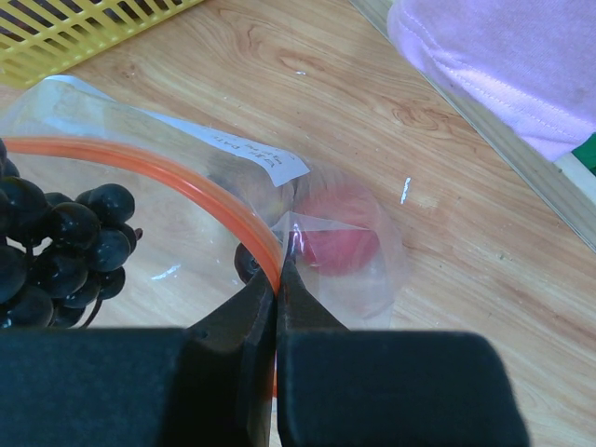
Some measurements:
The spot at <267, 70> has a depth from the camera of 36.7 centimeters.
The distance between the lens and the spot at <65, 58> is 36.2 centimeters.
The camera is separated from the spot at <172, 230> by 36.7 centimeters.
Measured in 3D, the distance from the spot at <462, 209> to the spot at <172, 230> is 28.4 centimeters.
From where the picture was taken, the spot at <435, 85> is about 34.5 centimeters away.
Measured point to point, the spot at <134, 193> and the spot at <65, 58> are 15.1 centimeters apart.
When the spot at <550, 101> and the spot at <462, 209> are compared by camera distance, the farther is the spot at <462, 209>.
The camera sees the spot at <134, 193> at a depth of 37.3 centimeters.
